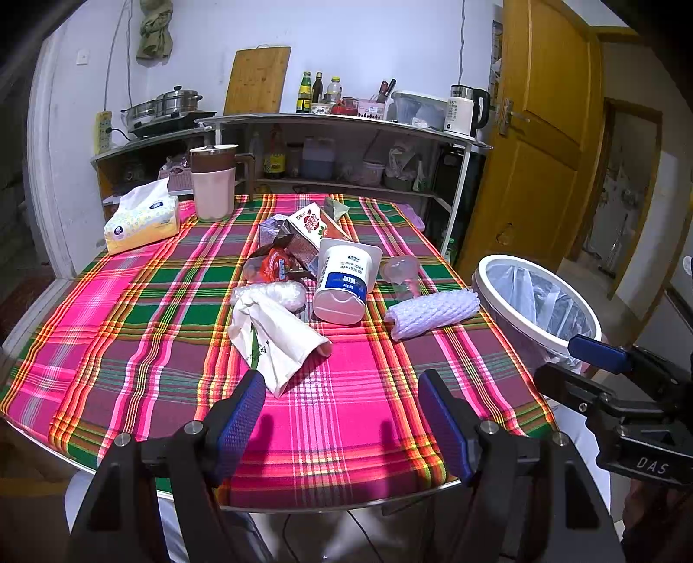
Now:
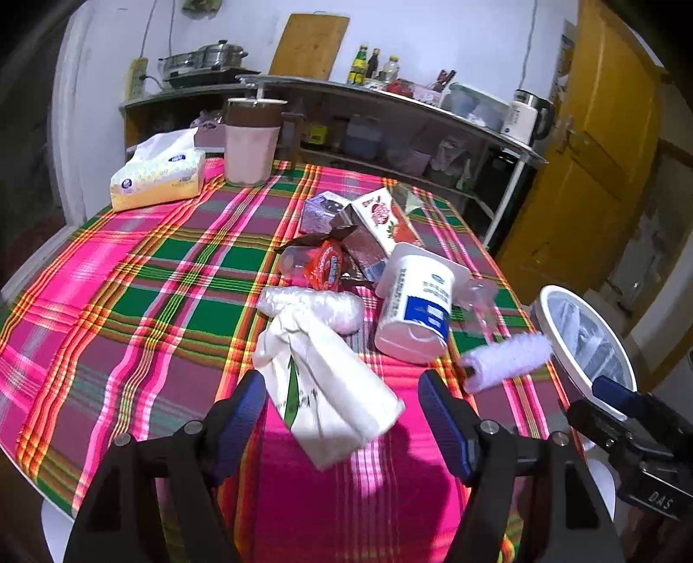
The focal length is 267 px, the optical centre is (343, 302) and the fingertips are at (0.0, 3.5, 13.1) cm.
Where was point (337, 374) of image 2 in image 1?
[277, 324]
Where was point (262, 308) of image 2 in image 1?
[233, 302]
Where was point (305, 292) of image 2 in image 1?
[261, 286]
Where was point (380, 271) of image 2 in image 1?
[317, 264]
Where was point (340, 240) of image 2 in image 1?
[284, 247]
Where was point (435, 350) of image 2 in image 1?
[356, 307]
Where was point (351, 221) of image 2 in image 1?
[289, 231]
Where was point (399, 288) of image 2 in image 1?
[324, 269]
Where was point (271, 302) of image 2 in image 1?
[239, 296]
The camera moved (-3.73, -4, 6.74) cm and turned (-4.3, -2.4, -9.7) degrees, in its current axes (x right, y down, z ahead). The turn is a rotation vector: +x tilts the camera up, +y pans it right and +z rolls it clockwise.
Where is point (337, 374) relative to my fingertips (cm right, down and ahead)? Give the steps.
Match in image 1: (277, 324)
Lens distortion: small
With the camera's turn undone = (277, 324) rotated by (4.3, 2.4, 9.7) degrees = (288, 294)
Shift in y = 294 - 374 = -80 px
Pixels from centre = 294 - 302 = -8 px
Depth = (focal length * move down - pixels from centre * move ahead) / shift = (267 * (-4) - (-8) * 6.74) / (-80) = (-1068 - (-53.92)) / (-80) = -1014.08 / (-80) = 12.7 cm
Right of the camera = (x - centre x) * depth / focal length = (337 - 343) * 12.7 / 267 = -0.3 cm
Down from the camera = (y - centre y) * depth / focal length = (374 - 302) * 12.7 / 267 = 3.4 cm
From the fingertips = (right, down, depth) - fingertips = (-0.3, 3.4, 12.7) - (0.0, 3.5, 13.1) = (-0.3, -0.1, -0.4) cm
Would closing now pinch that exact spot? yes
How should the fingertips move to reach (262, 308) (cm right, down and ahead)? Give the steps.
Match in image 1: (233, 302)
Lens distortion: small
With the camera's turn undone = (233, 302) rotated by (4.3, 2.4, 9.7) degrees = (249, 265)
Shift in y = 265 - 308 = -43 px
Pixels from centre = 265 - 302 = -37 px
Depth = (focal length * move down - pixels from centre * move ahead) / shift = (267 * (-4) - (-37) * 6.74) / (-43) = (-1068 - (-249.38)) / (-43) = -818.62 / (-43) = 19.0 cm
Right of the camera ~ -6.0 cm
Down from the camera ~ 0.4 cm
From the fingertips = (right, down, depth) - fingertips = (-6.0, 0.4, 19.0) - (0.0, 3.5, 13.1) = (-6.0, -3.1, 5.9) cm
Would closing now pinch that exact spot? no
